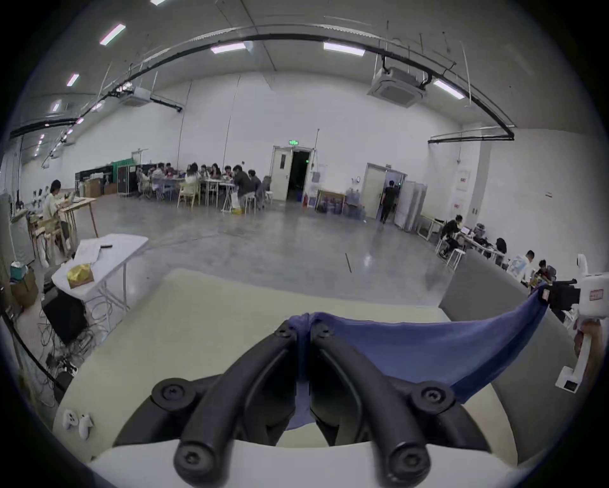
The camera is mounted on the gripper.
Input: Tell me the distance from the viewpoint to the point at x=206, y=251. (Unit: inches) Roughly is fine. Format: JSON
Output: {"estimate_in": 92}
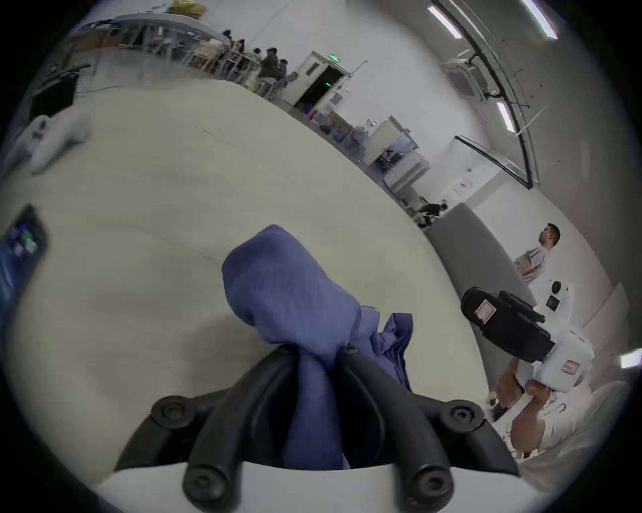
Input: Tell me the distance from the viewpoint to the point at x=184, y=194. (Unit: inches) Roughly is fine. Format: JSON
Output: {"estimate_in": 8}
